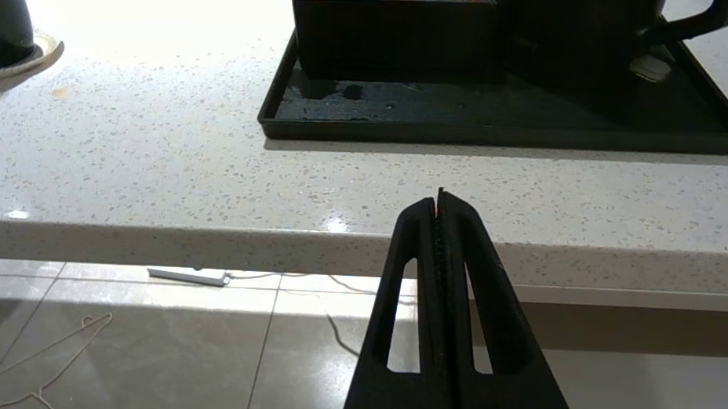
Distance of point (653, 167) relative to point (325, 186)?
a) 37.6 cm b) 12.9 cm c) 22.0 cm d) 7.5 cm
c

Is point (713, 41) or is point (226, 157) the farther one from the camera?
a) point (226, 157) b) point (713, 41)
b

Measure point (185, 214) to point (443, 118), straight line.
a) 19.2 cm b) 10.6 cm
a

Which of these two is further from the camera: point (185, 214), point (443, 118)?
a) point (185, 214) b) point (443, 118)
b

